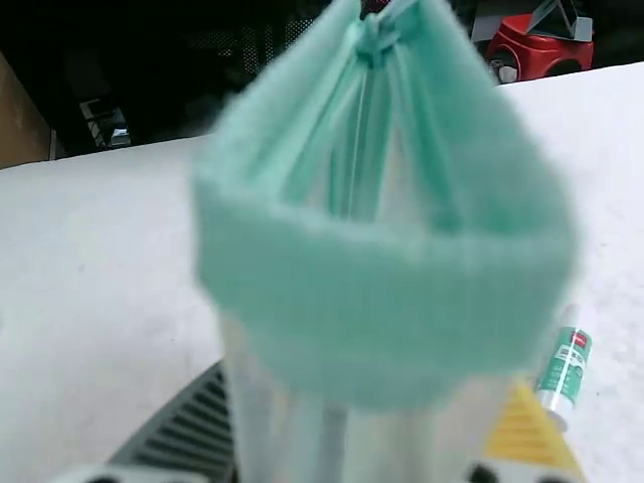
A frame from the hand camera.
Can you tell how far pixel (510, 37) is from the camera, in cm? 168.6 centimeters
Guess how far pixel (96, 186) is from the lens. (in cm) 40.6 centimeters
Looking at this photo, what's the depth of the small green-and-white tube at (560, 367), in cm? 25.8 centimeters
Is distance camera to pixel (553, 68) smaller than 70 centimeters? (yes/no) No
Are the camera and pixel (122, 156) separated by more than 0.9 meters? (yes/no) No
